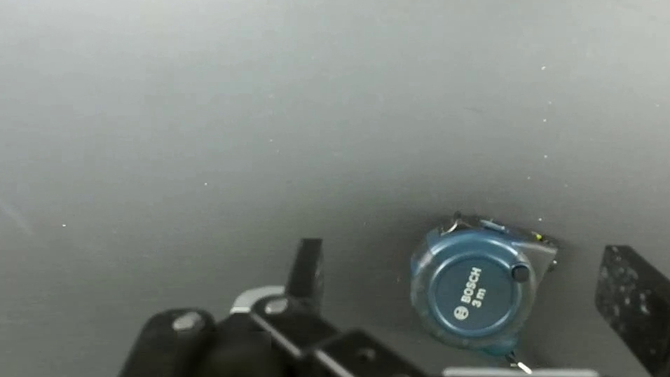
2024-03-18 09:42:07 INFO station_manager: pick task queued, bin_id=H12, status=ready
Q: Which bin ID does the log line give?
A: The log line gives the bin ID as H12.
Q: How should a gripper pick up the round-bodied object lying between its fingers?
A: Grip its casing firmly from opposite sides.
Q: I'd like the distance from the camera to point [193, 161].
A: 11.0 inches
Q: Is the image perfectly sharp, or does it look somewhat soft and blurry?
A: The image looks somewhat soft and blurry.
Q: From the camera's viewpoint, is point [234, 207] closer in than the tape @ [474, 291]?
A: Nope
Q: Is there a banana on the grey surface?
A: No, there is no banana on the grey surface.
